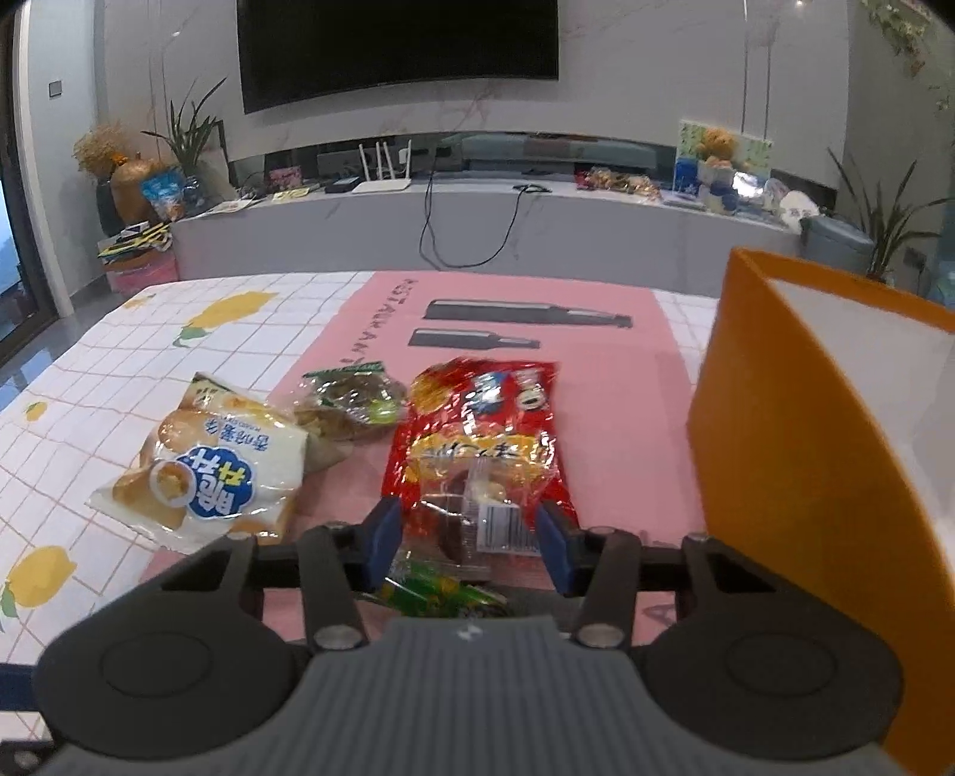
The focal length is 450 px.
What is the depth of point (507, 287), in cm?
41.3
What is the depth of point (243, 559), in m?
0.08
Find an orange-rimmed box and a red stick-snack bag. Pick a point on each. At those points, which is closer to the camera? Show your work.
Orange-rimmed box: pixel (823, 407), depth ≈ 10.3 cm
Red stick-snack bag: pixel (472, 459), depth ≈ 19.6 cm
Depths: 10.3 < 19.6
Closer to the camera: orange-rimmed box
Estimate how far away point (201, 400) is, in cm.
21.0
